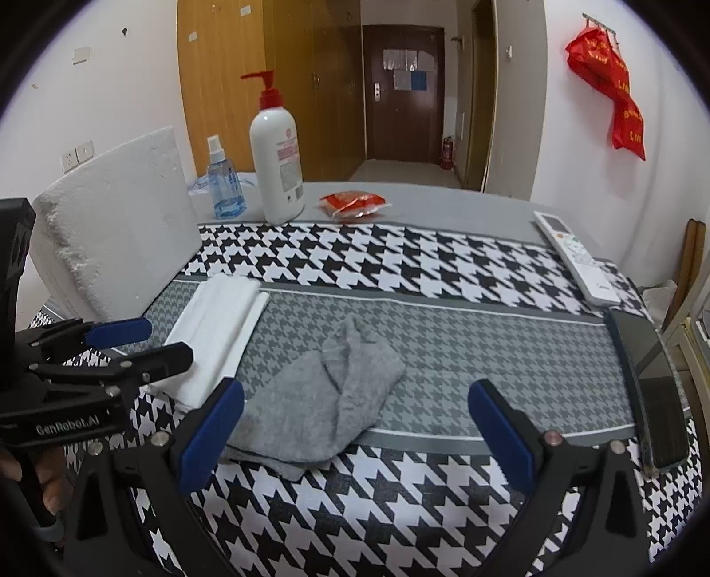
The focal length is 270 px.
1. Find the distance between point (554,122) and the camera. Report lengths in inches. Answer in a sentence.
In camera coordinates, point (554,122) has a depth of 28.5 in.
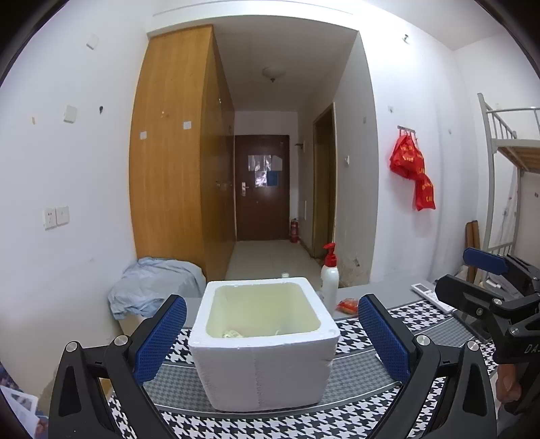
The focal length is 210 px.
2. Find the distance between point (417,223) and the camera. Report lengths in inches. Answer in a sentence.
In camera coordinates, point (417,223) has a depth of 56.9 in.
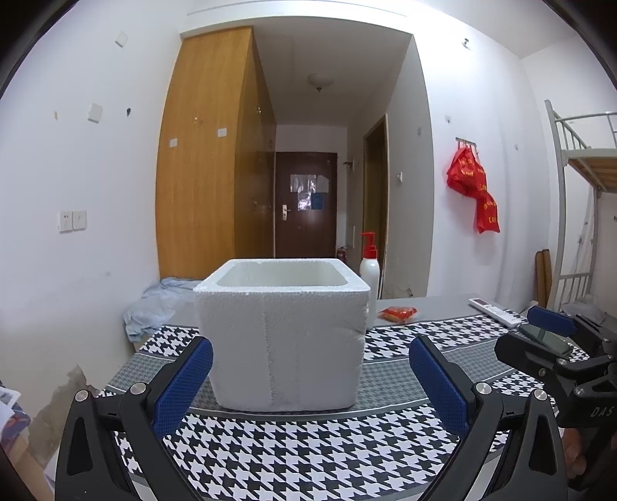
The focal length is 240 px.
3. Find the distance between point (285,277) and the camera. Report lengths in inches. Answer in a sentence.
In camera coordinates, point (285,277) has a depth of 14.9 in.
